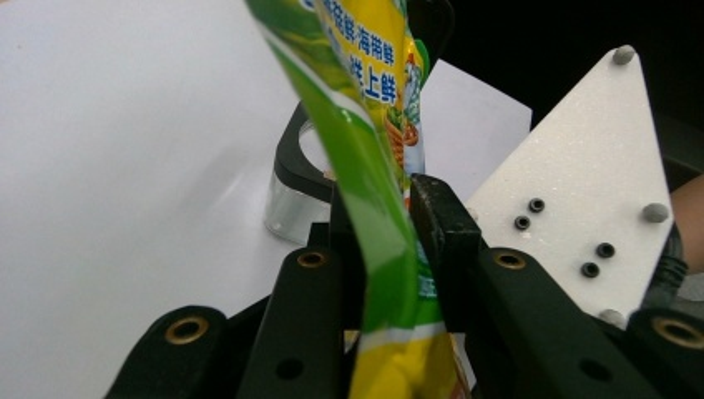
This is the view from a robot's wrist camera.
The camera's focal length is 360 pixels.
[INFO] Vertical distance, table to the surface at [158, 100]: 0 mm
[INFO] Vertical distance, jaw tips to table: 156 mm
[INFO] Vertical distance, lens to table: 246 mm
